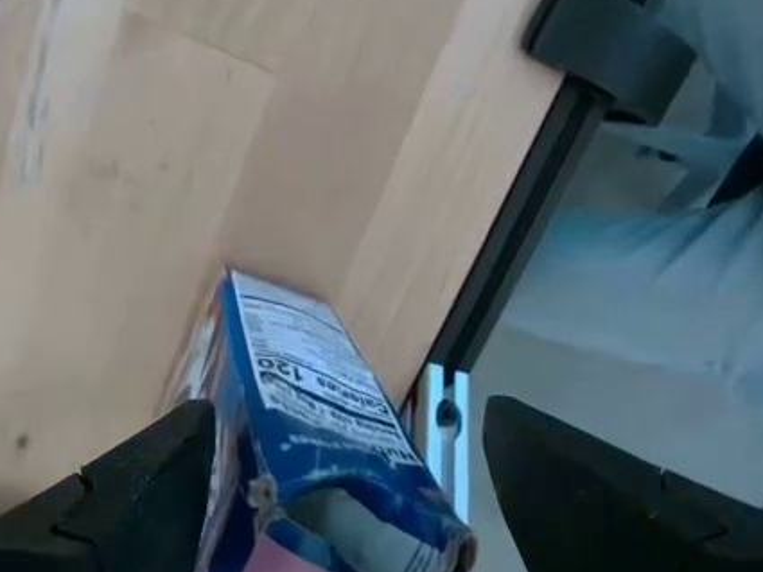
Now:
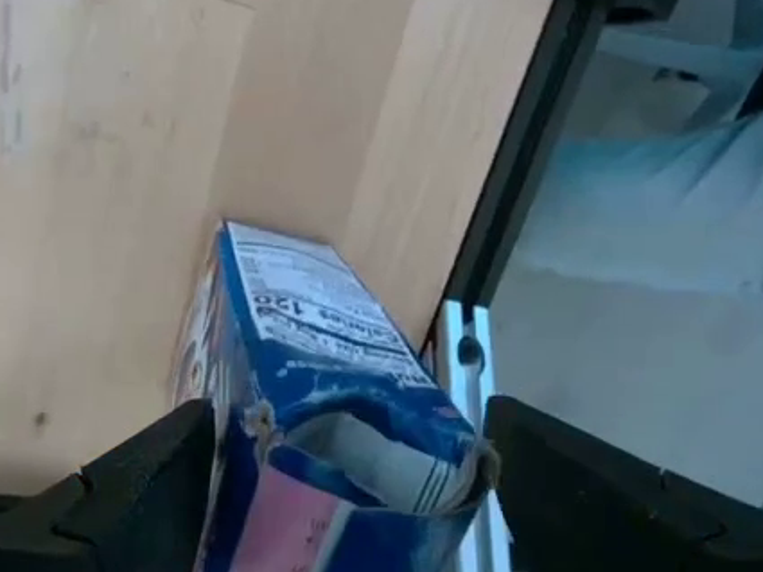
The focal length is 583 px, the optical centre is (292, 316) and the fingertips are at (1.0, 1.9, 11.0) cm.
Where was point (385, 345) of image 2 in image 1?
[376, 416]
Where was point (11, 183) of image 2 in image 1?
[24, 212]
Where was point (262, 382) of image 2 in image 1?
[265, 453]
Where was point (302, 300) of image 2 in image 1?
[302, 365]
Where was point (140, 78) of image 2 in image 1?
[163, 126]
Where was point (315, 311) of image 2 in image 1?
[313, 378]
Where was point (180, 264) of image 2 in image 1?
[179, 305]
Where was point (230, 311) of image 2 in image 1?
[233, 367]
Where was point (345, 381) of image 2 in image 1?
[343, 460]
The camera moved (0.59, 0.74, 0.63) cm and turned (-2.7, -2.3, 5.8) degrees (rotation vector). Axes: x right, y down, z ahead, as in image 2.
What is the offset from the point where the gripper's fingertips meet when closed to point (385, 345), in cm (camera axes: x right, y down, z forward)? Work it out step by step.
In image 1: (376, 416)
Lens distortion: small
With the camera's turn undone = (376, 416) rotated by (2.7, 2.3, -5.8) degrees = (408, 378)
Disparity in y = 378 - 345 = 33 px
Pixels from centre = 378 - 316 = 62 px
Depth = (focal length × move down - pixels from centre × move ahead) / disparity = (583 × 0.74 - 62 × 0.63) / 33 = (431.42 - 39.06) / 33 = 392.36 / 33 = 11.9 cm
Right of the camera = (x - centre x) × depth / focal length = (385 - 292) × 11.9 / 583 = 1.9 cm
Down from the camera = (y - centre y) × depth / focal length = (345 - 316) × 11.9 / 583 = 0.6 cm
From the fingertips = (right, down, depth) - fingertips = (1.9, 0.6, 11.9) - (1.0, 1.9, 11.0) = (0.9, -1.3, 0.9) cm
Between the fingers? maybe
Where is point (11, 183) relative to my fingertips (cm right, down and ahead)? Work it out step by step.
In image 1: (24, 212)
Lens distortion: small
With the camera's turn undone = (24, 212) rotated by (2.7, 2.3, -5.8) degrees = (39, 212)
Disparity in y = 212 - 183 = 29 px
Pixels from centre = 212 - 316 = -104 px
Depth = (focal length × move down - pixels from centre × move ahead) / disparity = (583 × 0.74 - (-104) × 0.63) / 29 = (431.42 - (-65.52)) / 29 = 496.94 / 29 = 17.1 cm
Right of the camera = (x - centre x) × depth / focal length = (11 - 292) × 17.1 / 583 = -8.2 cm
Down from the camera = (y - centre y) × depth / focal length = (183 - 316) × 17.1 / 583 = -3.9 cm
From the fingertips = (right, down, depth) - fingertips = (-8.2, -3.9, 17.1) - (1.0, 1.9, 11.0) = (-9.2, -5.8, 6.1) cm
Between the fingers? no
